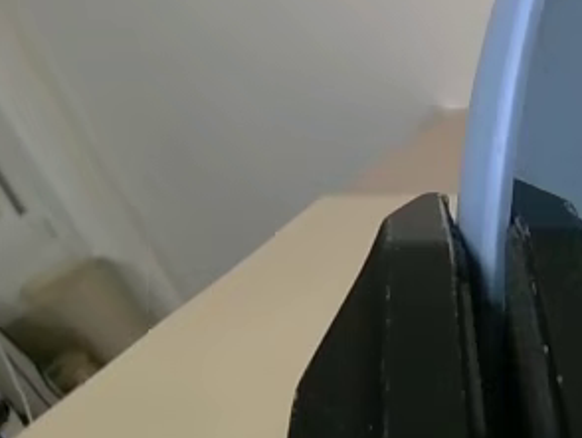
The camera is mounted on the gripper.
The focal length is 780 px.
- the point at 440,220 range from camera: 7.7 cm
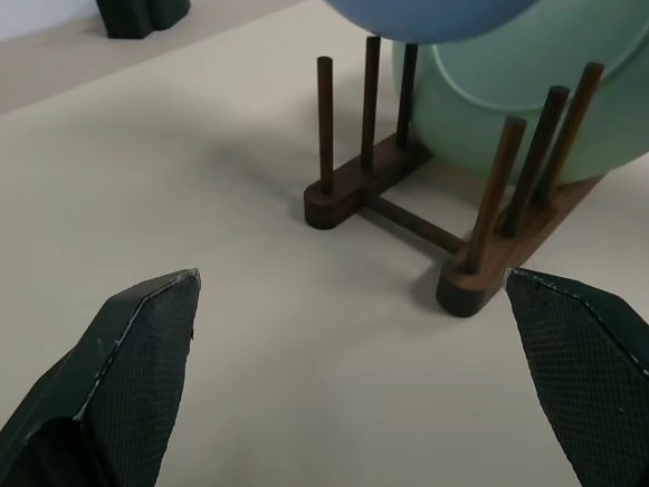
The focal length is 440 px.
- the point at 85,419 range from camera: 5.5 cm
